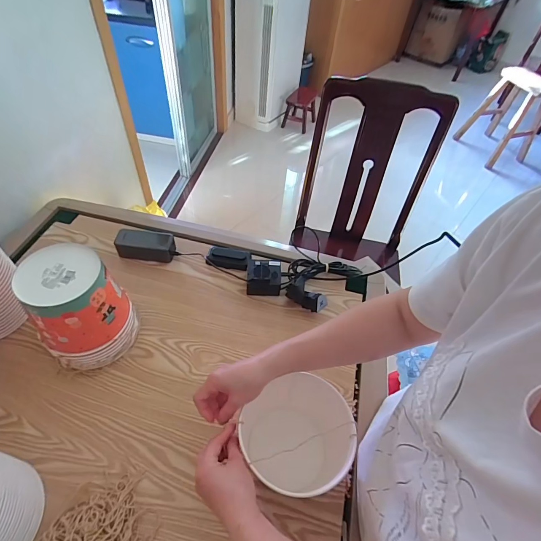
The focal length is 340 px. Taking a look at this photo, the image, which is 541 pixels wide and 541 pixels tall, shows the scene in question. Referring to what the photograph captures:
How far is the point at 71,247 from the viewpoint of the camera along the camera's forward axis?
565 mm

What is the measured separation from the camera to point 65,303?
50.0 centimetres

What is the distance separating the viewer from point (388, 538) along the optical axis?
335 millimetres

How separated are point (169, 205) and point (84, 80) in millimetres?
911

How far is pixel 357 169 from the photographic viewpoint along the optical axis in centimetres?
124.1

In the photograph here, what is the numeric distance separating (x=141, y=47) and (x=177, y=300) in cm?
203.7

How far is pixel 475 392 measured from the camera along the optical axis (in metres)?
0.28

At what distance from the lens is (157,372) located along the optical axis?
638 mm

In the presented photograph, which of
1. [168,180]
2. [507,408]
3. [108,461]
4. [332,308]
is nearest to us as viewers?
[507,408]

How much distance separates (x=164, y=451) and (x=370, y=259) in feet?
3.38

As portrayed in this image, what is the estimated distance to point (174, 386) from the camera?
62.3 cm

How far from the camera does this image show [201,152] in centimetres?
242.7

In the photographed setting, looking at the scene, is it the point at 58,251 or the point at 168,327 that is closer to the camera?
the point at 58,251

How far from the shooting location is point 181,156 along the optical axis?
7.210 feet

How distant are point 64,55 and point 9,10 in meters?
0.17

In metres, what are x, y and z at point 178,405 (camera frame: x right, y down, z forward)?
(-0.168, 0.245, 0.601)

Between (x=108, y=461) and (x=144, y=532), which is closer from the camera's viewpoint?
(x=144, y=532)

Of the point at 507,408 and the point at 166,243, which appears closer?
the point at 507,408

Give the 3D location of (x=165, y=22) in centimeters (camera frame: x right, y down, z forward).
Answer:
(-58.3, -137.5, 189.0)

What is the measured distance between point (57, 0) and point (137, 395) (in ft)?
4.05

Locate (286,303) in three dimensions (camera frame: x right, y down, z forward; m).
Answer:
(0.036, 0.076, 0.760)

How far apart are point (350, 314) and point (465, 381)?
7.81 inches

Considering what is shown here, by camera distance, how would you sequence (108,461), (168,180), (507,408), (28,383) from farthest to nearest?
1. (168,180)
2. (28,383)
3. (108,461)
4. (507,408)
